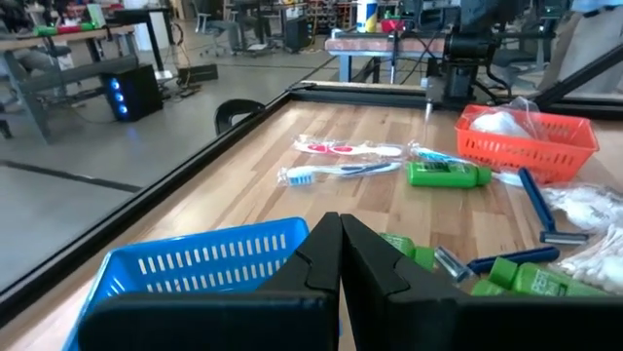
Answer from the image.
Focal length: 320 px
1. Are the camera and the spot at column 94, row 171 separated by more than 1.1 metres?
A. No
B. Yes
B
